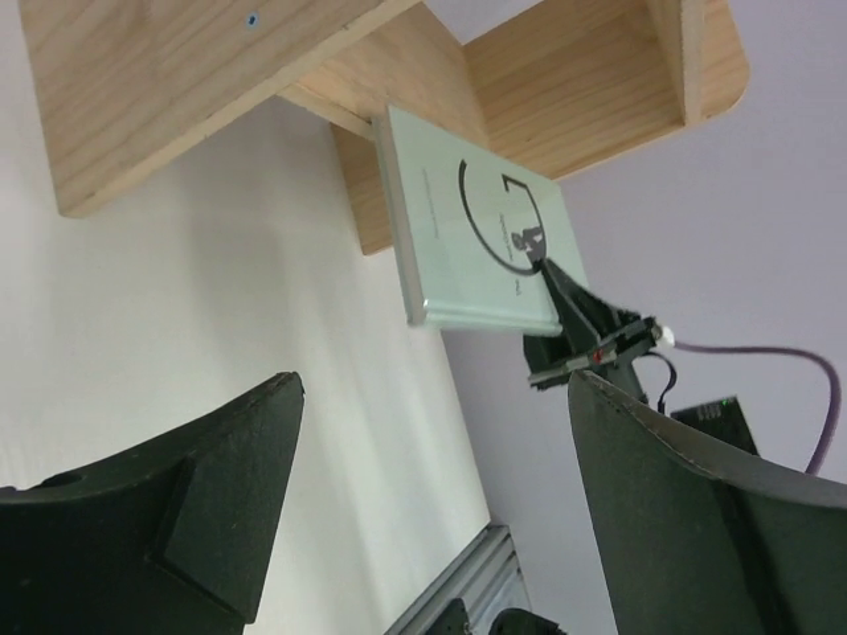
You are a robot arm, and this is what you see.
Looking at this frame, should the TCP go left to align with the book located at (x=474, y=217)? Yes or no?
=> no
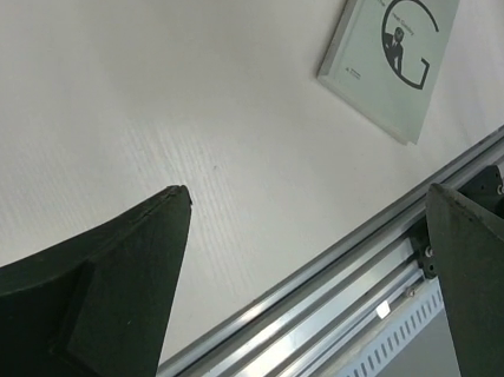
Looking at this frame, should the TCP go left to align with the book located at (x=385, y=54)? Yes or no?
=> no
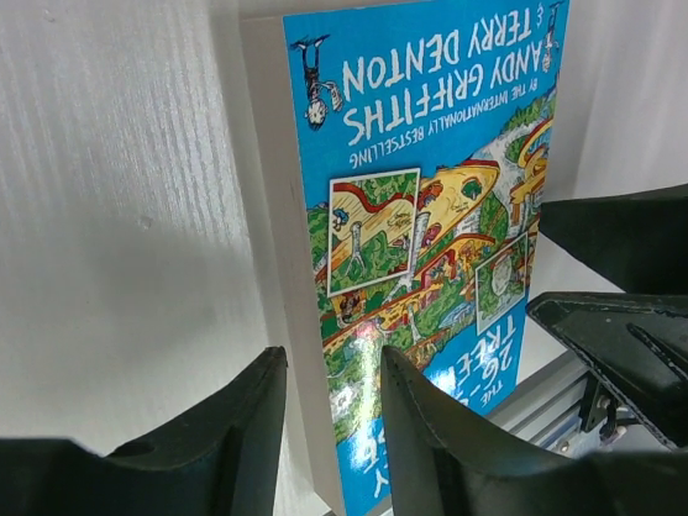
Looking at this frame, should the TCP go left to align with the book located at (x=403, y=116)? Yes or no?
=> no
